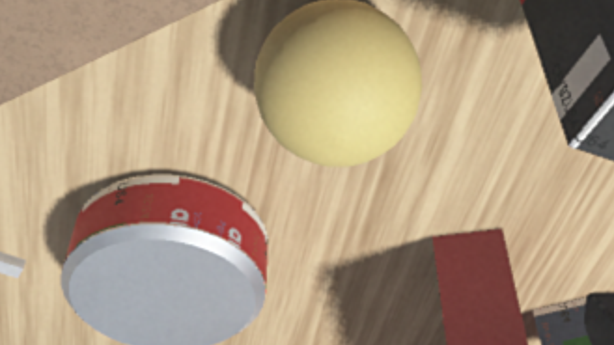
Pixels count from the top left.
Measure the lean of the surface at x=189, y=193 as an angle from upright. 0 degrees
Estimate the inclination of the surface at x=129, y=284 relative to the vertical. 90 degrees
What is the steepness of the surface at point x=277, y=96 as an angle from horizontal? 52 degrees
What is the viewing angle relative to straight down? 46 degrees
